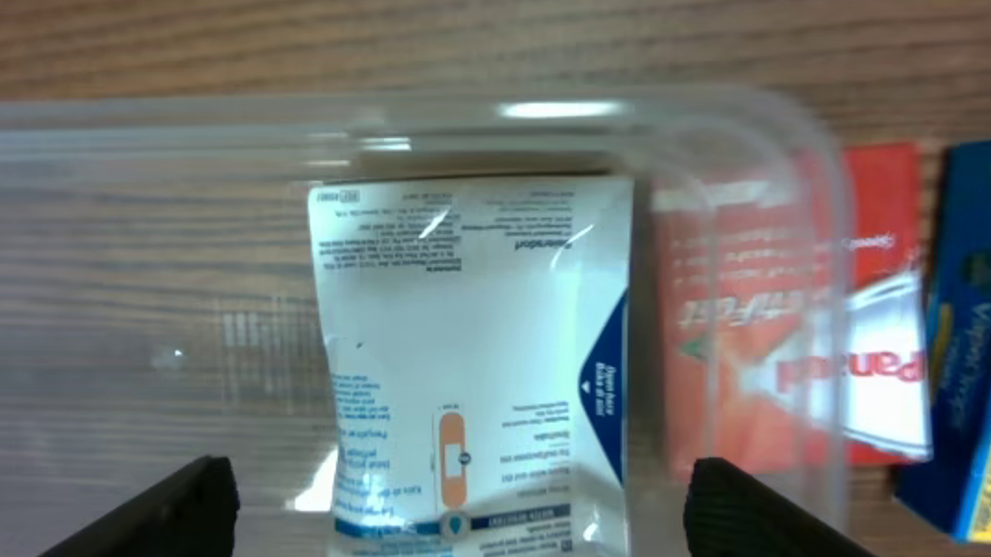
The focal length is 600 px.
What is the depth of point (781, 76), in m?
0.18
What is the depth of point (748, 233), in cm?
15.8
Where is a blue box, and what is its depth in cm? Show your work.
Location: (977, 489)
Edges: (972, 144), (972, 541)
Size in pixels = 541 - 144 = 397 px
Real size ≈ 11.0 cm
Distance from the camera = focal length * real size / size in pixels = 600 * 11.0 / 397 = 16.6 cm
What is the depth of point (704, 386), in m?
0.16
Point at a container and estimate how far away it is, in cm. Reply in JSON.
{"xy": [95, 340], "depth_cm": 20.0}
